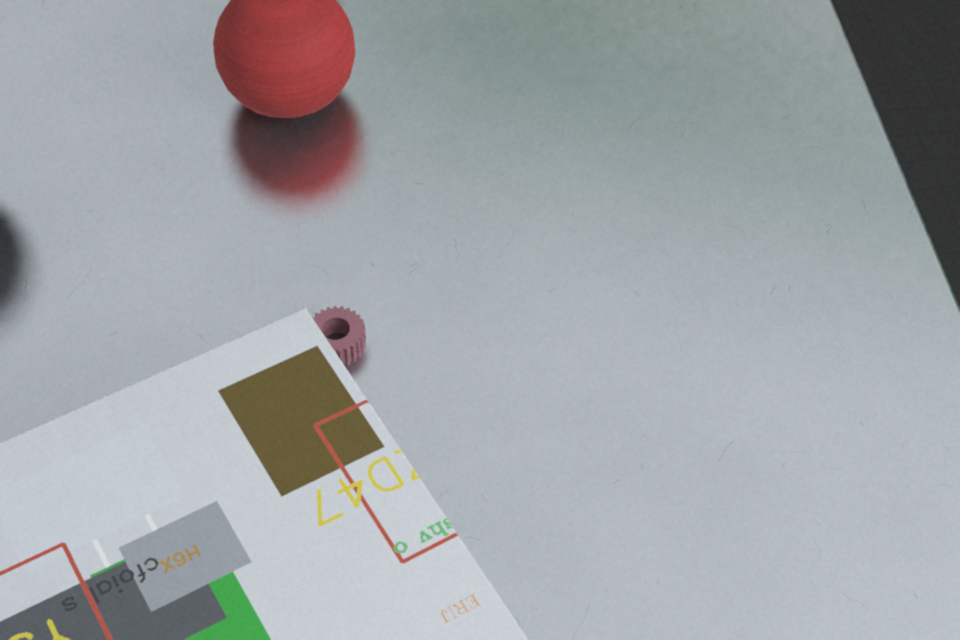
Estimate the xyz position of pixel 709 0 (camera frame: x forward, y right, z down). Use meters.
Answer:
(0.777, 0.116, -0.162)

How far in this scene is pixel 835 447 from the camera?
0.610m

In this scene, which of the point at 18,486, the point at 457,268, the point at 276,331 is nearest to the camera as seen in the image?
the point at 18,486

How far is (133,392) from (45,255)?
0.467 feet

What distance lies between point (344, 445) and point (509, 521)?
83 millimetres

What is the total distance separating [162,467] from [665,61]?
0.344 m

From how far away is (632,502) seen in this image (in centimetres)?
59.4

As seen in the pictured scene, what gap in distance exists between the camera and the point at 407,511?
0.524 metres

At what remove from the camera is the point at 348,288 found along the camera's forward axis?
65.8 cm

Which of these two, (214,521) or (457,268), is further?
(457,268)

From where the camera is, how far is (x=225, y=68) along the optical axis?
69.0 centimetres

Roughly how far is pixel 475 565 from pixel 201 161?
10.92 inches

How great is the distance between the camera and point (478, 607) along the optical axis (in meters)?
0.501

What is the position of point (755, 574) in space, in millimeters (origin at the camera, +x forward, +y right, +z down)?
(575, 103, 95)

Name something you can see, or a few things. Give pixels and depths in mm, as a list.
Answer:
- gear (344, 326): 639 mm

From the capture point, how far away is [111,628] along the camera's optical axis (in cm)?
49.5

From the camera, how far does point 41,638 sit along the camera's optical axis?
49.3cm

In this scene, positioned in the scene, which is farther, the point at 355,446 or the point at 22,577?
the point at 355,446
